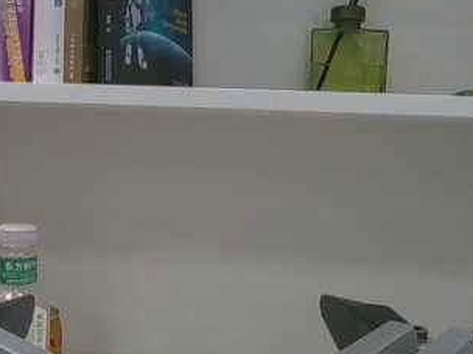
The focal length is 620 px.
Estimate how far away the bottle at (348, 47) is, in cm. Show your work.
Actual span ≈ 9.0 cm
Edges: (309, 46), (387, 49)
Span in pixels = √((387 − 309)² + (49 − 46)²) = 78 px
Distance = focal length × actual span ÷ span in pixels = 620 × 9.0 ÷ 78 = 71.5 cm
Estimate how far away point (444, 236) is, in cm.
76.4
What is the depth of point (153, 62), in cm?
67.6
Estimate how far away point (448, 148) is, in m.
0.76
